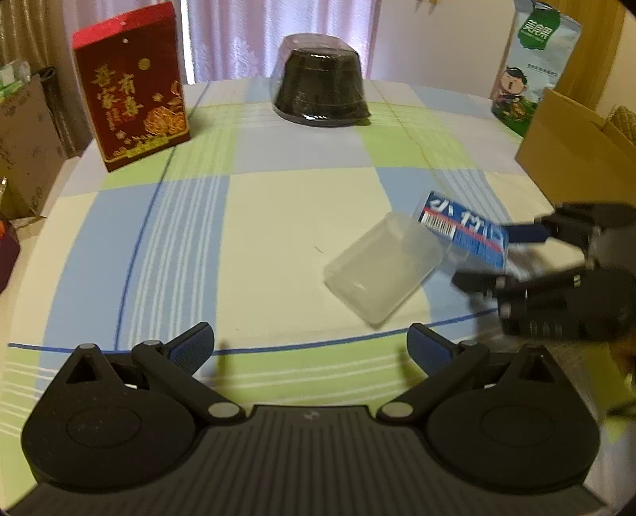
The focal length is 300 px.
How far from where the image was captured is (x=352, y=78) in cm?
31.9

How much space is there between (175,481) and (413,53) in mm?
1140

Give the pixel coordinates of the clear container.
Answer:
(381,270)

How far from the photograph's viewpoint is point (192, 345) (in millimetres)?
116

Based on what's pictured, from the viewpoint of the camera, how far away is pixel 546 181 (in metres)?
0.297

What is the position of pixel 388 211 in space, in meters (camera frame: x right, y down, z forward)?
(0.068, -0.037, 0.254)

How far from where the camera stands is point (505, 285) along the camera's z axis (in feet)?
0.510

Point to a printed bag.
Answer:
[533, 67]

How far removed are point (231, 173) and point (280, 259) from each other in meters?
0.115

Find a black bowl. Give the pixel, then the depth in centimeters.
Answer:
[322, 91], 31.8 centimeters

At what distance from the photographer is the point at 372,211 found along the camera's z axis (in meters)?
0.252

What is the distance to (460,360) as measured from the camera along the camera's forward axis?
8.1 centimetres

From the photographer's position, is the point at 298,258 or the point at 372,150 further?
the point at 372,150

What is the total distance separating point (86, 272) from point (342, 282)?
20.6cm

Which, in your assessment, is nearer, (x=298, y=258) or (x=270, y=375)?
(x=270, y=375)

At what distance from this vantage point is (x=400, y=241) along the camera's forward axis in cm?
23.3

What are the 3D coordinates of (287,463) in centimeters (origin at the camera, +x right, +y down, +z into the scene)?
(-0.4, 3.9, 4.5)

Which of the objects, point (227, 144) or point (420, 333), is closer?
point (420, 333)

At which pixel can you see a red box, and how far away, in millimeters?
(131, 87), 217 millimeters

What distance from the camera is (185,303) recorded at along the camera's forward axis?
18.7 centimetres

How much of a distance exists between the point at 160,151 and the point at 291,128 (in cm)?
15.6
